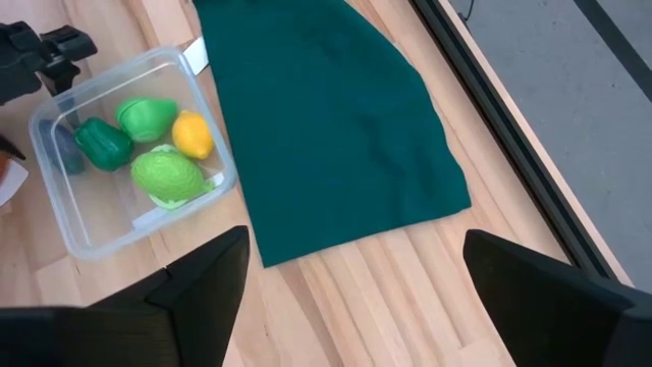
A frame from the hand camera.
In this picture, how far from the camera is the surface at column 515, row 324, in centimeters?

9 cm, roughly.

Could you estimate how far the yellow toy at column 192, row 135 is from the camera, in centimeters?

34 cm from the camera.

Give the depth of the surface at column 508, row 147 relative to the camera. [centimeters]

35 cm, roughly.

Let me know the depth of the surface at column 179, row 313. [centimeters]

Maybe 6 cm.

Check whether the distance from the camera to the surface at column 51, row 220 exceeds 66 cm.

no

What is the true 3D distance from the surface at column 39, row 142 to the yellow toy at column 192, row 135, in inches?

Straight line: 6 in.

